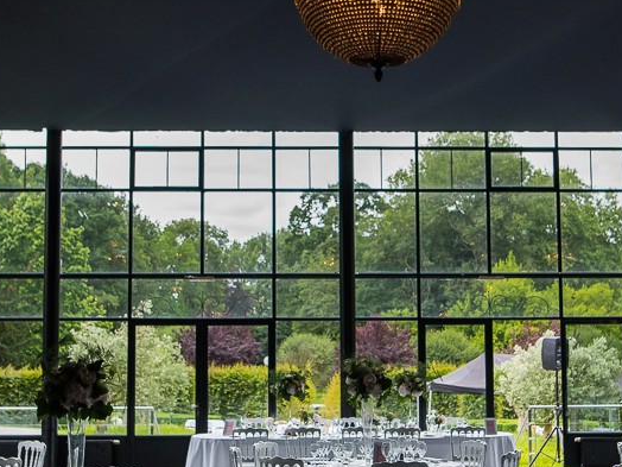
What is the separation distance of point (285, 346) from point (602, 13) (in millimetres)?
6273

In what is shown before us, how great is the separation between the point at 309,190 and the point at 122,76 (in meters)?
3.07

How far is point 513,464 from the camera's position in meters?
8.36

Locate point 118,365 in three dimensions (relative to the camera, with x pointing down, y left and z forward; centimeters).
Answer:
(194, 281, 1359)

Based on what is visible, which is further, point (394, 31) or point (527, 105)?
point (527, 105)

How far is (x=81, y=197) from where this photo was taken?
13.8 metres

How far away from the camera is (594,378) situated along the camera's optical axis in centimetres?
1338

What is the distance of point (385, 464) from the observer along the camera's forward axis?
24.9 ft

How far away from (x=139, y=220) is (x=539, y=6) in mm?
6360

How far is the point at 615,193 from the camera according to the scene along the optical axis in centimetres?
1369

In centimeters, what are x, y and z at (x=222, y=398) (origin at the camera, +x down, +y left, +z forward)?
(242, 129, 1348)

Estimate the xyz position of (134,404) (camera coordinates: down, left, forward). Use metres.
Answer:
(2.51, 2.57, 13.55)

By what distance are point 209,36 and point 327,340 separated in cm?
453

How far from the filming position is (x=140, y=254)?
13.7 meters

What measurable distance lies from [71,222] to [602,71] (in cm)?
781

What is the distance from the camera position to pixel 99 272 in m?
13.6

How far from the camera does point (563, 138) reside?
13835 millimetres

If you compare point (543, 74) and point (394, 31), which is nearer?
point (394, 31)

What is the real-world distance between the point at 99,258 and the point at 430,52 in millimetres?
5573

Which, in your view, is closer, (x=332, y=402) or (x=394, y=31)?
(x=394, y=31)

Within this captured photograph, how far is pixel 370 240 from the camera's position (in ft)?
44.5
